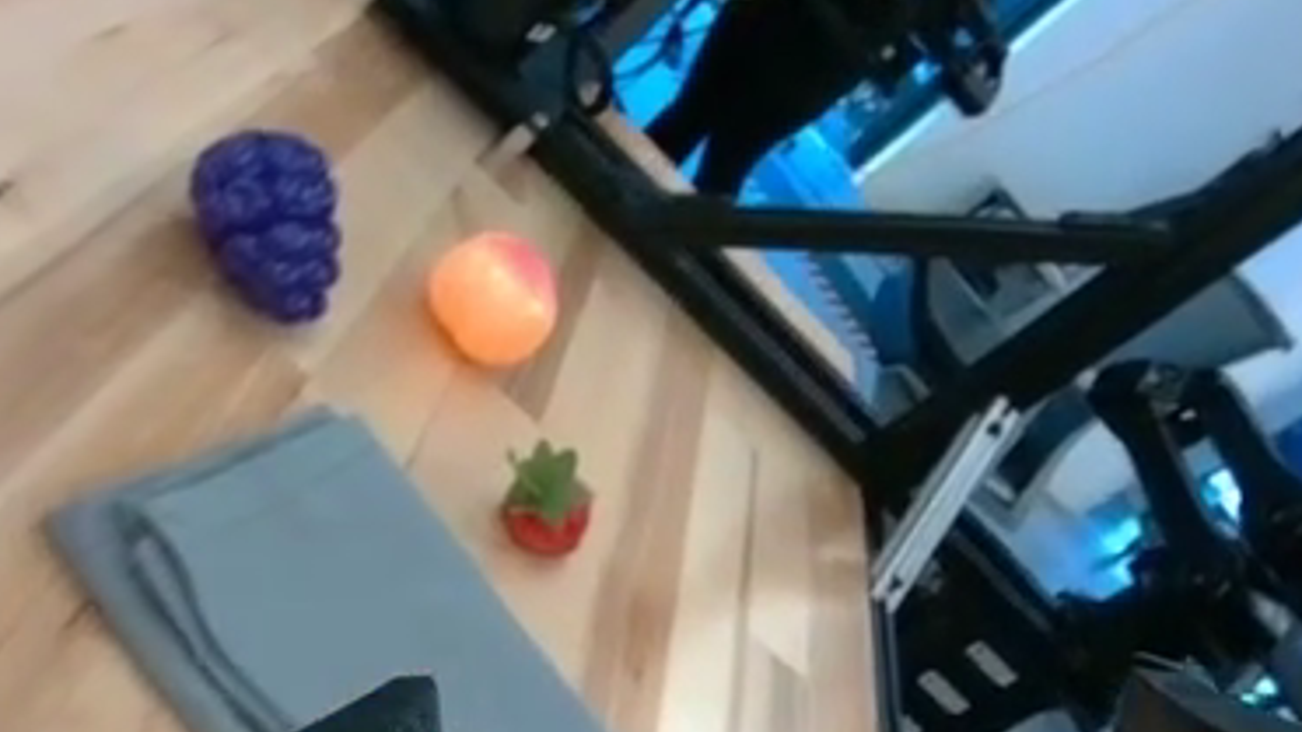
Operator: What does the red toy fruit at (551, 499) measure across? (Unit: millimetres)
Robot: 31 millimetres.
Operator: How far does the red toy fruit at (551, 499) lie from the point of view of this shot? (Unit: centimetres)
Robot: 41.5 centimetres.
